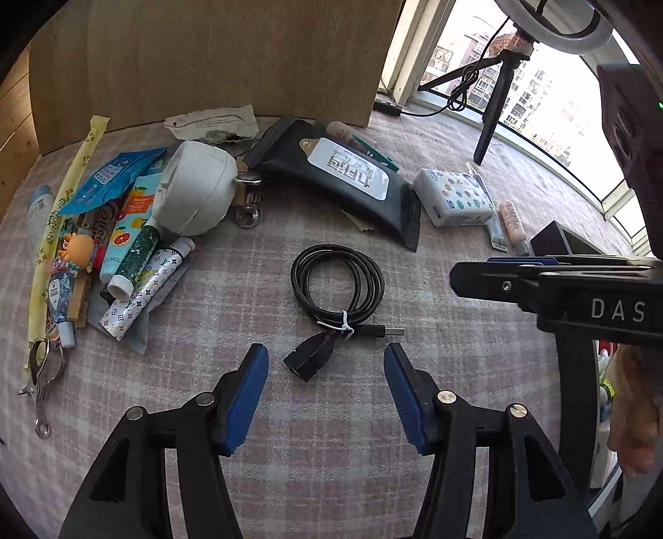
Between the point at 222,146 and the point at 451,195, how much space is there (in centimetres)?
20.6

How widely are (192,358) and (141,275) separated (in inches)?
2.33

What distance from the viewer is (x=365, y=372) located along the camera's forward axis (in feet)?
0.478

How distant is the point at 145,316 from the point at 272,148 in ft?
0.468

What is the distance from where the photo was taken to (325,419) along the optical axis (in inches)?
5.13

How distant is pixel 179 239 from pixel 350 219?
0.414ft

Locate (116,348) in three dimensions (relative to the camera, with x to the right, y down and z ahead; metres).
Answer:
(-0.138, 0.044, 0.119)

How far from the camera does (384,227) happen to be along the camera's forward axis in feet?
0.603

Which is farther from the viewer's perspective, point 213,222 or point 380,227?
point 380,227

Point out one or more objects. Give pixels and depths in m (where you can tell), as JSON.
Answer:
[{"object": "white case", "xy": [195, 193], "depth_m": 0.121}, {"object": "coiled black cable", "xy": [338, 282]}, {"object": "checked tabletop", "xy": [323, 456], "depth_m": 0.120}]

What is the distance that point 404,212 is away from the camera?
195 mm

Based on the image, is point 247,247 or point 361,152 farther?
point 361,152

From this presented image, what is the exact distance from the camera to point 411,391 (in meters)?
0.081

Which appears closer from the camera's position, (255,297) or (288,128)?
(255,297)

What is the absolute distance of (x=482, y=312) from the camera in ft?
0.589

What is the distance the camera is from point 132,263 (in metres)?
0.115

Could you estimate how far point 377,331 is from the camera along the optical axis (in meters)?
0.147

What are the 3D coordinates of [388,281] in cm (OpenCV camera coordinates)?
(4.3, 0.0, 17.6)
